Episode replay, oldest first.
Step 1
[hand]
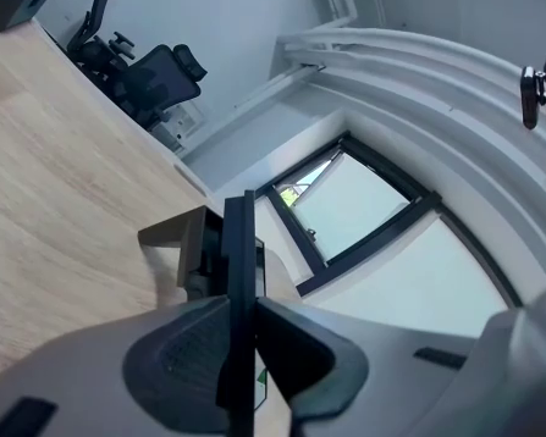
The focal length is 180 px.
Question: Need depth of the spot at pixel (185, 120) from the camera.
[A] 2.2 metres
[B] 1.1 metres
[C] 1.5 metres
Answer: [C] 1.5 metres

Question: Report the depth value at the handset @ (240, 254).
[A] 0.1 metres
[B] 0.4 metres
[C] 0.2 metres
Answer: [A] 0.1 metres

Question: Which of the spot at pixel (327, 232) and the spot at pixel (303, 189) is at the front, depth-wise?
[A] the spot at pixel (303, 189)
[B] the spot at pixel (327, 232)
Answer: [B] the spot at pixel (327, 232)

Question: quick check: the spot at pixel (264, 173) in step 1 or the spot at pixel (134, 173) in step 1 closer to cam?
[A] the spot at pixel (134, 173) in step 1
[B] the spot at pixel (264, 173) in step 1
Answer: [A] the spot at pixel (134, 173) in step 1

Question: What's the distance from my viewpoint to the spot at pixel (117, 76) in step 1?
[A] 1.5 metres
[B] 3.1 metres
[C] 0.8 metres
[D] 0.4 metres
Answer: [C] 0.8 metres

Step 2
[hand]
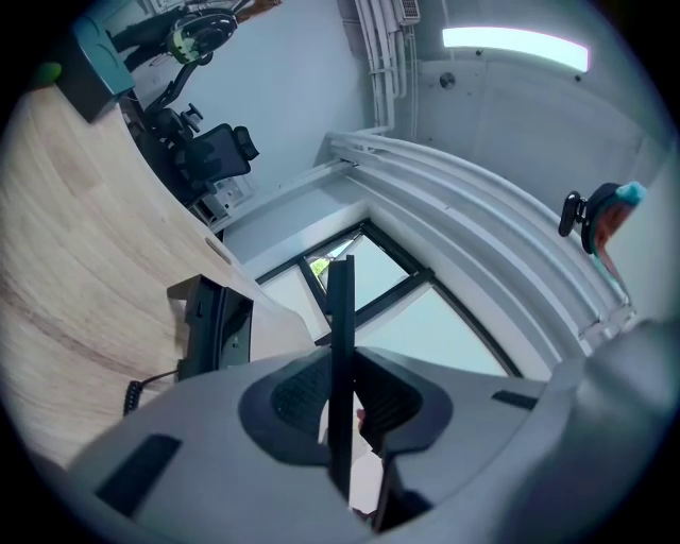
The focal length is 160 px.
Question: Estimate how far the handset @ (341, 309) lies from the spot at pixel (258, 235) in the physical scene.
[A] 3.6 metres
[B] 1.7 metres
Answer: [B] 1.7 metres

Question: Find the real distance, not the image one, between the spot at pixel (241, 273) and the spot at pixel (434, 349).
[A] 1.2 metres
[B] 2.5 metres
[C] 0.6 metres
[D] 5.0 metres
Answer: [A] 1.2 metres

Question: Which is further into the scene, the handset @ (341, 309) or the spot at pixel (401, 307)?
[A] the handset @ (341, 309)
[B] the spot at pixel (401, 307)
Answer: [B] the spot at pixel (401, 307)

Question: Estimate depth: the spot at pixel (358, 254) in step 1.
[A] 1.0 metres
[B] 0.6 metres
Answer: [A] 1.0 metres

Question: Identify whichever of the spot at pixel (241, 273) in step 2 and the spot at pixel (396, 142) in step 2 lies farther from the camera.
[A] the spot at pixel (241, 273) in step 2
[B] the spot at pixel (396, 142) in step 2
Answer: [B] the spot at pixel (396, 142) in step 2

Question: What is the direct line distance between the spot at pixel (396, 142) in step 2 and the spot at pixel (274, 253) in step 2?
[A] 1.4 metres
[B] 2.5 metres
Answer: [A] 1.4 metres

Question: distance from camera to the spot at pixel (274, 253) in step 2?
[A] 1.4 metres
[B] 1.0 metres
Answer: [A] 1.4 metres

